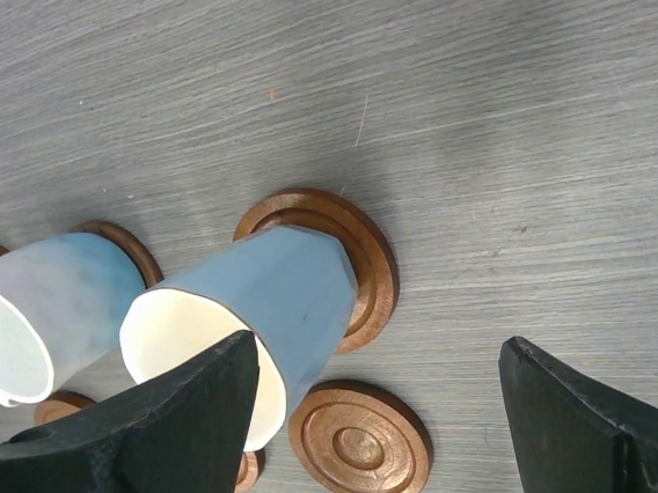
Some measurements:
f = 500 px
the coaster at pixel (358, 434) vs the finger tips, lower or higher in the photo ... lower
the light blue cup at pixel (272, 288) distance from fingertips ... 8.3 centimeters
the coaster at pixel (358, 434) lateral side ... left
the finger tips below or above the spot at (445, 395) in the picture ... above
